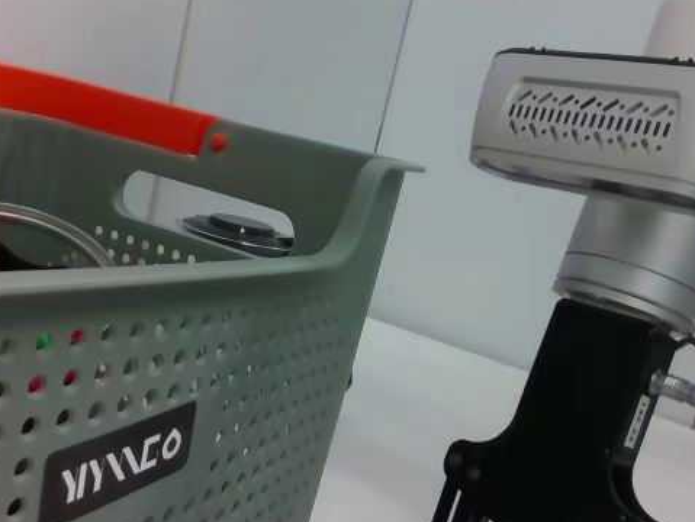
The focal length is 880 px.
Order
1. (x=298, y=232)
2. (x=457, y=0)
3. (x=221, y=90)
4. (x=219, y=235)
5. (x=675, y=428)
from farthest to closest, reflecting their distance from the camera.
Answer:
(x=457, y=0), (x=675, y=428), (x=221, y=90), (x=219, y=235), (x=298, y=232)

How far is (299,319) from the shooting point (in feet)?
1.023

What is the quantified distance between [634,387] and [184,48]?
445 millimetres

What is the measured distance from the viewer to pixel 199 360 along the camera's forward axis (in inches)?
10.25

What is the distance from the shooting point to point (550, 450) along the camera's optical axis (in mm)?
322

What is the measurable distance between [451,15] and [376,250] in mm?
668

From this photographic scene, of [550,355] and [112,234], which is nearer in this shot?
[550,355]

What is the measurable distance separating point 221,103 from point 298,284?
1.414ft

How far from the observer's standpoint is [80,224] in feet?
1.566

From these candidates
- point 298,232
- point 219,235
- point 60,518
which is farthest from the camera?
point 219,235

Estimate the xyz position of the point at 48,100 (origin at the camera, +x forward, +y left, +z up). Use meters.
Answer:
(0.474, 0.162, 0.087)

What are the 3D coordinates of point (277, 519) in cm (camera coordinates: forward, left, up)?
(34.5, 2.7, -10.1)

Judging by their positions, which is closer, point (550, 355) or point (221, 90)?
point (550, 355)

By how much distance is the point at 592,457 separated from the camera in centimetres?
31.4

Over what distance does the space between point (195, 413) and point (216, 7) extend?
1.543 feet

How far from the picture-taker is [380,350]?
0.857m

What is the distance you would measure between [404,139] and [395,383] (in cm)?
33.5

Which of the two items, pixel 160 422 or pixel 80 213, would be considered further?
pixel 80 213

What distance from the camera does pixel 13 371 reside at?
0.645ft

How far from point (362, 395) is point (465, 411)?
0.290 ft

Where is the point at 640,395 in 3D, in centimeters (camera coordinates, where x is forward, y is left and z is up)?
(31.3, -10.1, -4.6)

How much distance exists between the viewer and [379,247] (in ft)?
1.180

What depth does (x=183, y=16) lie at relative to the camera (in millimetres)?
634
